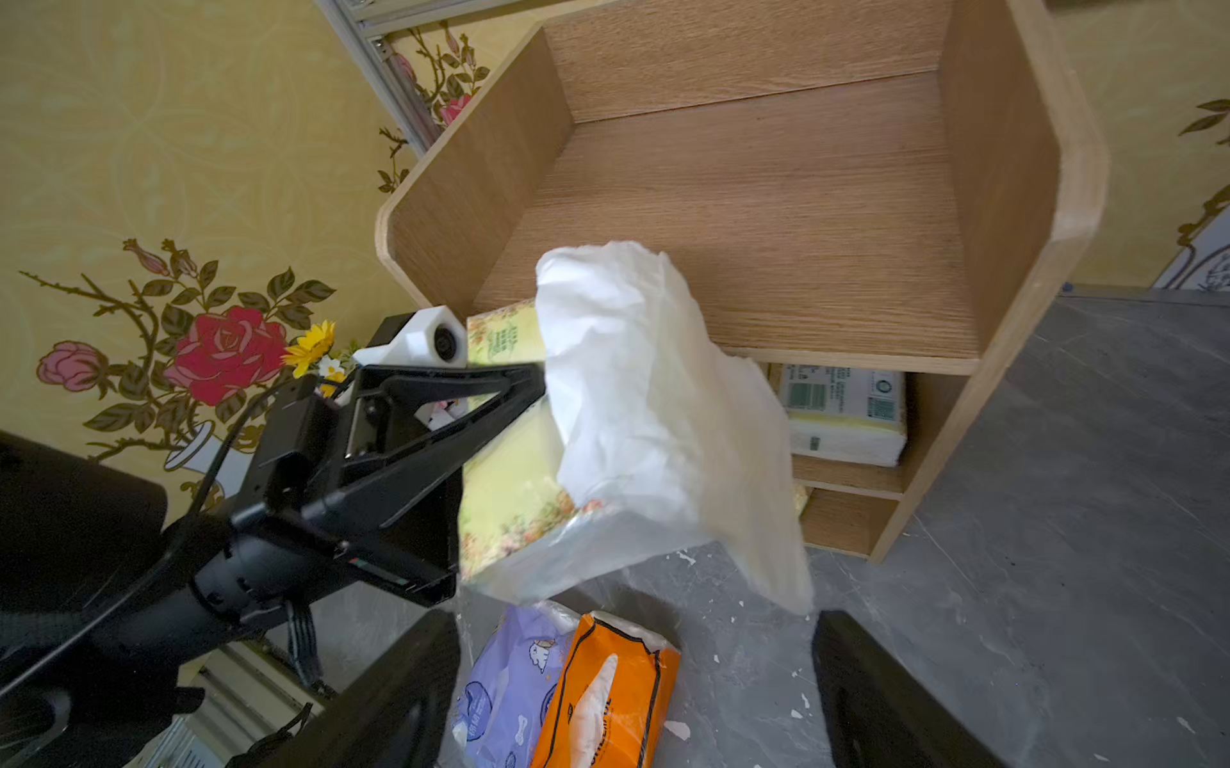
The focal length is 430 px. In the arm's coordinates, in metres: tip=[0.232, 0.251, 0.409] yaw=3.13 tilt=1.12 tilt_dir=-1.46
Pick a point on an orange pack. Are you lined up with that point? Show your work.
Orange pack: at (617, 681)
Spot straight below the gripper: (742, 710)
Gap right in the picture ≈ -0.101 m
Gap up in the picture ≈ 0.017 m
Picture right, in the arm's axes = (cos(yaw), sin(yaw)) = (cos(3.13), sin(3.13)) = (-1.000, 0.012)
Picture up, in the arm's axes = (-sin(yaw), cos(yaw)) = (-0.012, -1.000)
Move = gap right × picture right + gap up × picture up = -0.101 × (-1.000, 0.012) + 0.017 × (-0.012, -1.000) = (0.101, -0.018) m
New position = tip + move = (0.232, 0.251) + (0.101, -0.018) = (0.333, 0.233) m
Length of the move = √(0.101² + (-0.018)²) = 0.103 m
Lined up (within 0.02 m)? 0.103 ≥ 0.02, so no
